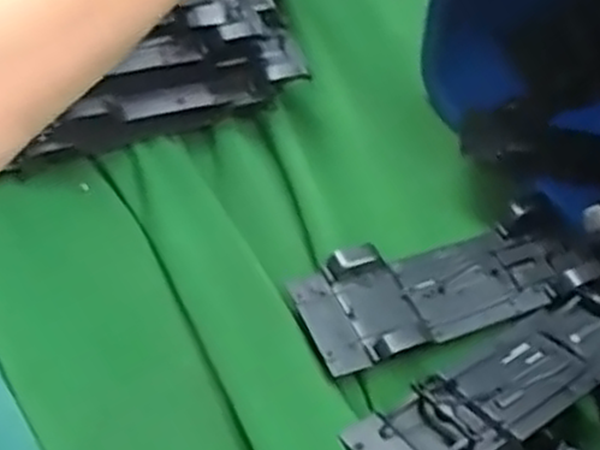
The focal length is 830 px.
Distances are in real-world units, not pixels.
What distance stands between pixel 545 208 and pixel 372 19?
0.885ft

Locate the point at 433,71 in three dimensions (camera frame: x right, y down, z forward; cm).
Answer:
(9.9, -11.2, 61.0)

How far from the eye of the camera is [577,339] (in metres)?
0.460

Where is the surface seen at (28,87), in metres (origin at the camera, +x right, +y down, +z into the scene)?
(-0.078, -0.040, 0.266)

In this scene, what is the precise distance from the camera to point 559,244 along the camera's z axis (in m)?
0.531

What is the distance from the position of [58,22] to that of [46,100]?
1.06 inches

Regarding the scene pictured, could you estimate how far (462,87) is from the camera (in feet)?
1.977

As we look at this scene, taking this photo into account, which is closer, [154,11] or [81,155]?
[154,11]

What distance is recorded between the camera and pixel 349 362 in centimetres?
46.3

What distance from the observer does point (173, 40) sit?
0.582m

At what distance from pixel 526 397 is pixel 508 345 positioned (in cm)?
4.2

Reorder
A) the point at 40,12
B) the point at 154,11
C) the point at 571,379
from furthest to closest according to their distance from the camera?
the point at 571,379 → the point at 154,11 → the point at 40,12

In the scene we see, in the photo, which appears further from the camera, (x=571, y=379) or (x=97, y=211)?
(x=97, y=211)

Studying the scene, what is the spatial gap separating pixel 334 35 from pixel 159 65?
0.617 feet

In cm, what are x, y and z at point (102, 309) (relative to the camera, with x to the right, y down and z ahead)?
(-11.4, 5.2, 51.8)

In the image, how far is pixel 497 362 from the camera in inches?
18.08

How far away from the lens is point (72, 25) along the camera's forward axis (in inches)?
10.47

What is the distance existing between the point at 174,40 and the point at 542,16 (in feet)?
0.861

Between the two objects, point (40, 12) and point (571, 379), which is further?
point (571, 379)

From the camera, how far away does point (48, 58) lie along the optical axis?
26.6cm

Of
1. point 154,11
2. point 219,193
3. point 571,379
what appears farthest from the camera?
point 219,193

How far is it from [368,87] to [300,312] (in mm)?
269

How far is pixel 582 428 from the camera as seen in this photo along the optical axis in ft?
1.527
